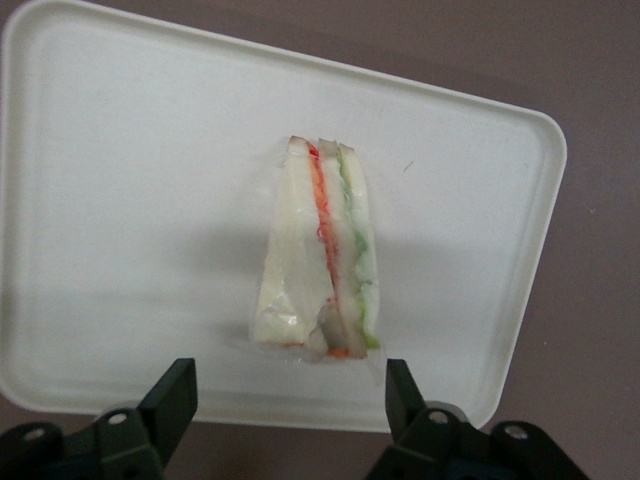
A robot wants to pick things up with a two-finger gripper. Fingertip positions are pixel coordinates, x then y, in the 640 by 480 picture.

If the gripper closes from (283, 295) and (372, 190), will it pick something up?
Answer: No

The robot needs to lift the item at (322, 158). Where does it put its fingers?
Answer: [[258, 238], [393, 247]]

